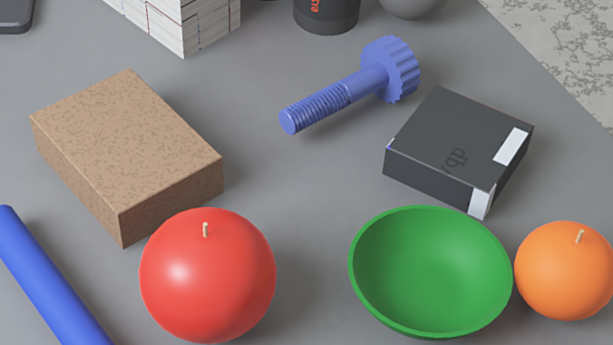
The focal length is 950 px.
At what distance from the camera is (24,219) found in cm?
63.4

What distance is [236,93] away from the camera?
0.726m

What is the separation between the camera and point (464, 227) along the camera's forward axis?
61.4 cm

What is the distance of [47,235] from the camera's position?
2.051 ft

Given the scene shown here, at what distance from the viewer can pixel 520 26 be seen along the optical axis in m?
2.228

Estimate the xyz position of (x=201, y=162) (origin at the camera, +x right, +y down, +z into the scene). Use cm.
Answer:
(-6.9, -0.7, 62.6)

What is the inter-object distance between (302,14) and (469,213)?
0.227 meters

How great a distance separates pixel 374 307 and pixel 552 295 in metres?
0.106

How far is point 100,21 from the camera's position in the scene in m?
0.778

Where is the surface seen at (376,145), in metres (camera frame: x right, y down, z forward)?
(0.051, -0.019, 0.695)

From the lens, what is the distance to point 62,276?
1.899 feet

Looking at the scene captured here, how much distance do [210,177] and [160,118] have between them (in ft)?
0.186

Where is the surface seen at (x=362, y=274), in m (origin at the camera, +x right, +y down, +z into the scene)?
(0.035, 0.064, 0.596)

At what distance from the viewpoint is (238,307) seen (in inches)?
20.91

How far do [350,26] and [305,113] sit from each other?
0.139 m

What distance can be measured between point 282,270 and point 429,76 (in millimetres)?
222

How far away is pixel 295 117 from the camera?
0.667 metres
